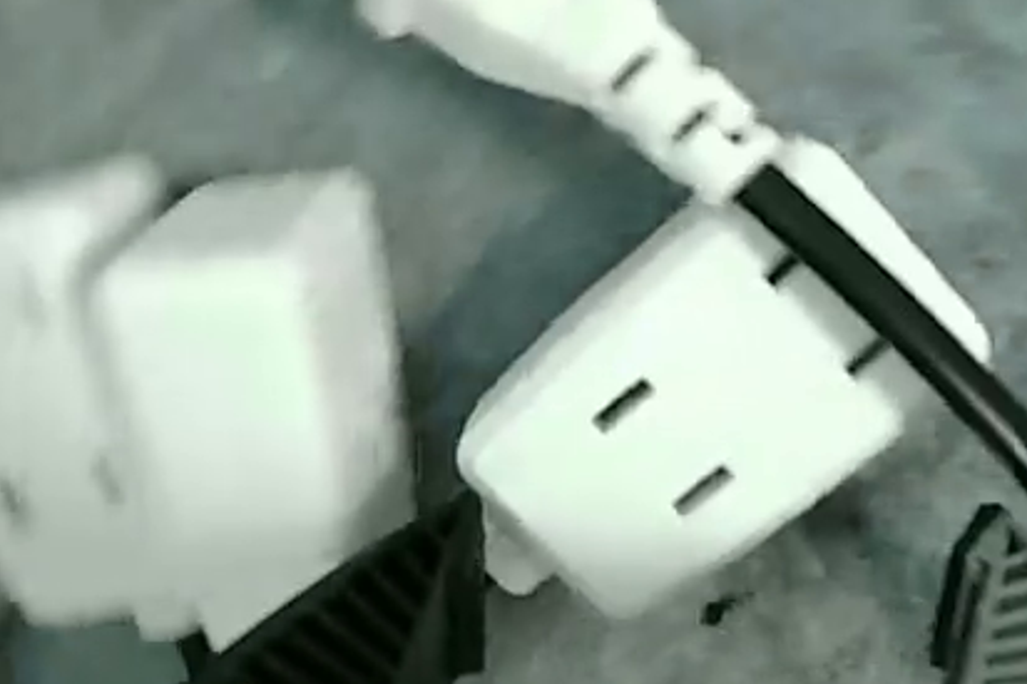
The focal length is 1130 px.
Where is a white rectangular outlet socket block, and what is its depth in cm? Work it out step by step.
Pixel: (712, 389)
Endpoints: (564, 316), (760, 538)
Size in pixels = √((760 − 564)² + (538 − 316)²) = 296 px
Actual size ≈ 3.0 cm
Distance from the camera = focal length × actual size / size in pixels = 1130 × 3.0 / 296 = 11.5 cm
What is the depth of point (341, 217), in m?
0.115
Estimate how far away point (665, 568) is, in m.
0.119
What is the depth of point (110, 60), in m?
0.123
